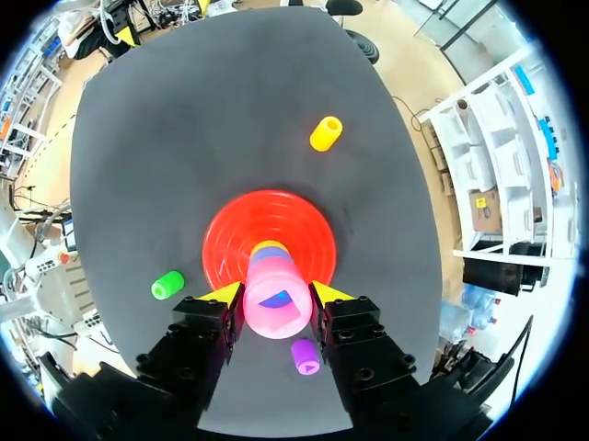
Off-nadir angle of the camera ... 8°
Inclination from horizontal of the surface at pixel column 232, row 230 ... 3°
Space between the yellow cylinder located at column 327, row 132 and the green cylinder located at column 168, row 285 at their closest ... 25.2 centimeters
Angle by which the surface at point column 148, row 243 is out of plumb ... 90°
